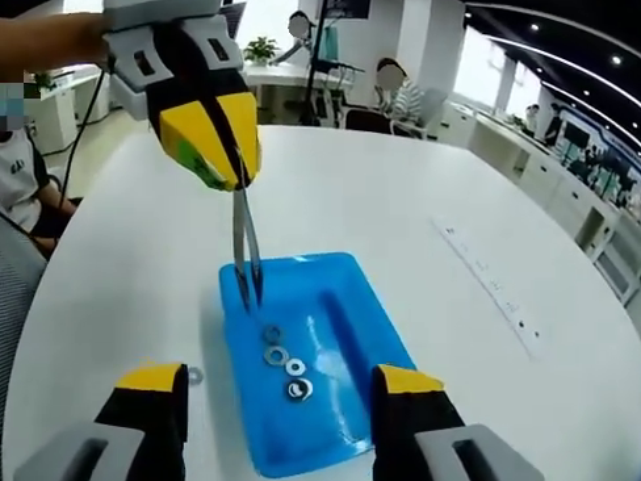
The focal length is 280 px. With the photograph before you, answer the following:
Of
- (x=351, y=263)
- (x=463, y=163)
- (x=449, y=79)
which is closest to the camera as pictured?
(x=351, y=263)

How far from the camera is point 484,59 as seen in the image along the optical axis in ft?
11.755

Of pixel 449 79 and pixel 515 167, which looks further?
pixel 449 79

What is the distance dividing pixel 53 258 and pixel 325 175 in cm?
46.1

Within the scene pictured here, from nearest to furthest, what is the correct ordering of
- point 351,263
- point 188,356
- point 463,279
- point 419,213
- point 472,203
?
point 188,356 < point 351,263 < point 463,279 < point 419,213 < point 472,203

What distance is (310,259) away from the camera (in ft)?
0.814

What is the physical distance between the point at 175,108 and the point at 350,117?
2359mm

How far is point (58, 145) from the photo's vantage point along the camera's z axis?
1.904 metres

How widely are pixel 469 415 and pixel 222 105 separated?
30.8 centimetres

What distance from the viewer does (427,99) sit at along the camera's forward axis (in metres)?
2.006

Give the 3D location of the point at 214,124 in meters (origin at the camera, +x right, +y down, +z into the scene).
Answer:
(-0.050, -0.057, 0.120)

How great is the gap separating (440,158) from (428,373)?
0.710 metres

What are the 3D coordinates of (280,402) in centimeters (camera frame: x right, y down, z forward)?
(-2.7, 12.4, 18.5)

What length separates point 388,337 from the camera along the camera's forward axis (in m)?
0.202

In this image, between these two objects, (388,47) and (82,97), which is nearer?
(82,97)

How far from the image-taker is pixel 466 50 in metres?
3.453

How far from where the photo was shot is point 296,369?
8.29 inches

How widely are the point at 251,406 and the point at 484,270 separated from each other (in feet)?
1.234

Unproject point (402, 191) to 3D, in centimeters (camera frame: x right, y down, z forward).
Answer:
(16.1, -9.5, 51.7)

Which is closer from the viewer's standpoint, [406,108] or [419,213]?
[419,213]

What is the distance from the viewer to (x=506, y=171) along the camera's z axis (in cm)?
273.2

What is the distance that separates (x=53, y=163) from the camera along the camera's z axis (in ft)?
5.697

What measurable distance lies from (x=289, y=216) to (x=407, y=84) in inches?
83.93
